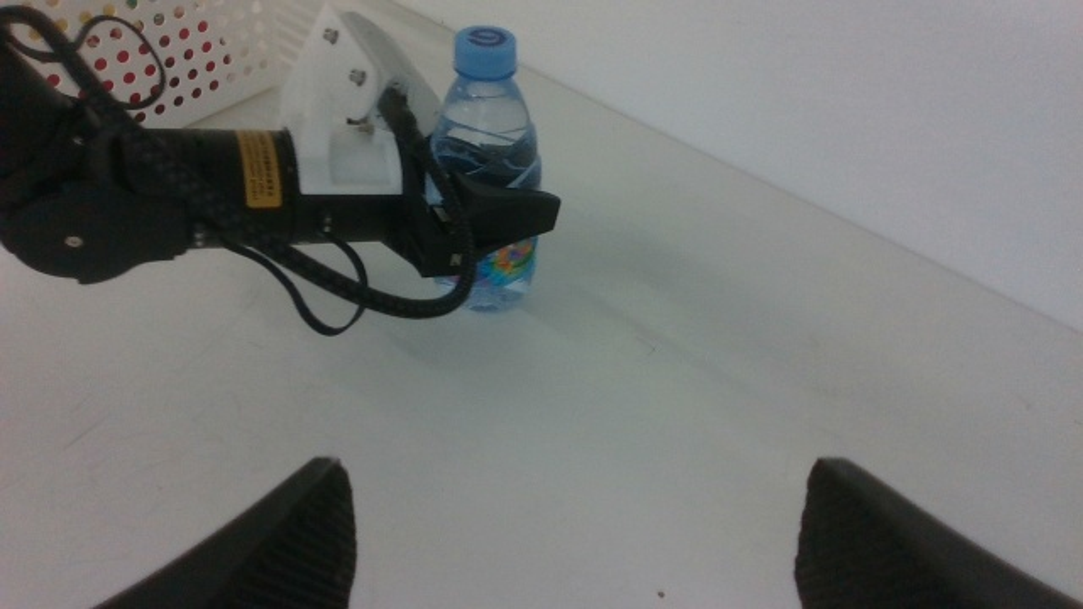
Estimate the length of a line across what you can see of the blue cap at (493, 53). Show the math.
Actual span ~ 2.9 cm
Edge pixels: (456, 53), (515, 53)
Apparent span = 515 - 456 = 59 px
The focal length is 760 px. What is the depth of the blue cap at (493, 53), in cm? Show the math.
Distance from the camera = focal length * actual span / apparent span = 760 * 2.9 / 59 = 37.4 cm
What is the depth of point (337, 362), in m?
0.46
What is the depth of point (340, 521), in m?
0.11
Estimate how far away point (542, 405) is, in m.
0.45
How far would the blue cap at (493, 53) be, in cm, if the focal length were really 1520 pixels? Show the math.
Distance from the camera = focal length * actual span / apparent span = 1520 * 2.9 / 59 = 74.7 cm
